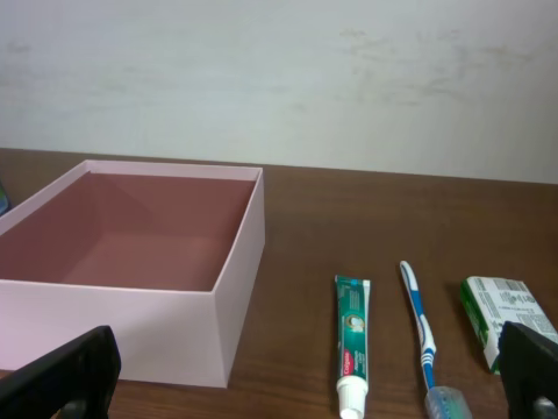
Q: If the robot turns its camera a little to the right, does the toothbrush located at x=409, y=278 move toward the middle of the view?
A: yes
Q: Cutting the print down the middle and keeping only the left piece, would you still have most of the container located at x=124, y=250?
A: yes
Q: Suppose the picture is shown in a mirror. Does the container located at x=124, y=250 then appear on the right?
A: yes
